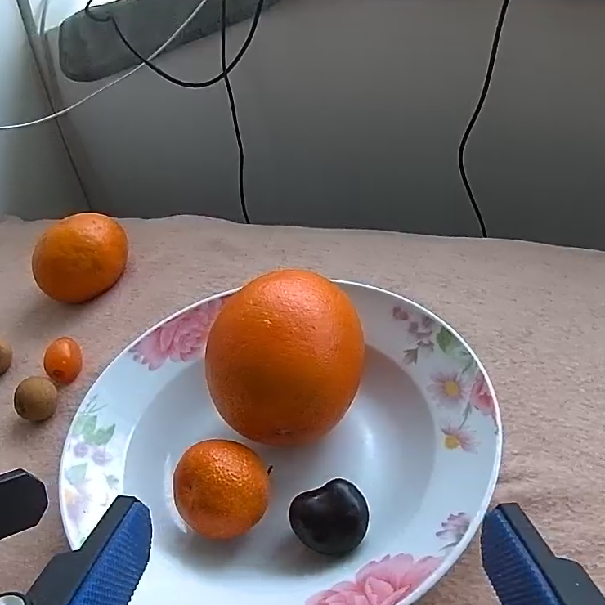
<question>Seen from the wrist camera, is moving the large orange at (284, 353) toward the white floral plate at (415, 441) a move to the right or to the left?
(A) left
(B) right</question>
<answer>(B)</answer>
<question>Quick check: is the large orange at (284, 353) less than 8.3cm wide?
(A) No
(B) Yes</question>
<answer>(B)</answer>
